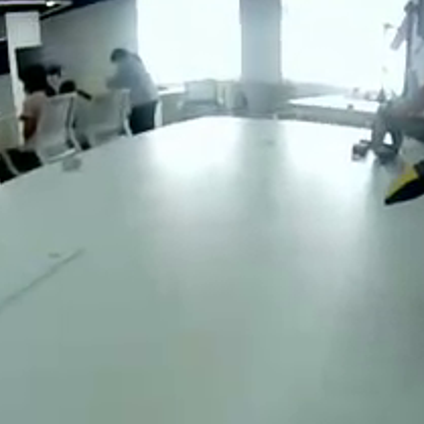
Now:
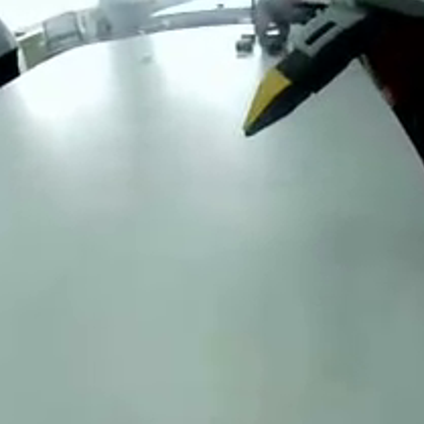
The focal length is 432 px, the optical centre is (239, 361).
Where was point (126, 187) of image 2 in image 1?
[229, 245]
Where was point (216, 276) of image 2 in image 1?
[281, 324]
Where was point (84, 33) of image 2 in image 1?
[221, 104]
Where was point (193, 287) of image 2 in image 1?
[262, 327]
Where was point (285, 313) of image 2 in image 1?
[328, 360]
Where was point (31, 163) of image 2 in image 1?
[153, 206]
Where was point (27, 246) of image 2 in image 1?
[136, 268]
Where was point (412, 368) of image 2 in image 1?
[420, 420]
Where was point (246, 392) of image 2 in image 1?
[280, 406]
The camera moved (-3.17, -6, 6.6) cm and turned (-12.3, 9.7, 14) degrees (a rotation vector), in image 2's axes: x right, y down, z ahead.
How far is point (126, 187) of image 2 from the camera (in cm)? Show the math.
In image 1: (229, 245)
Lens distortion: too large to triangulate
Depth by eye ≈ 47.4 cm
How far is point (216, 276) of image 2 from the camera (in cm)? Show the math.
In image 1: (281, 324)
Lens distortion: small
Without the rotation = (281, 324) rotated by (12.3, -9.7, -14) degrees = (186, 228)
Disparity in y = 228 − 276 = -48 px
Pixels from centre = 228 − 361 = -133 px
Depth = (focal length × move down − pixels from centre × move ahead) ÷ disparity = (432 × (-6) − (-133) × 6.6) ÷ (-48) = (-2592 − (-877.8)) ÷ (-48) = -1714.2 ÷ (-48) = 35.7 cm
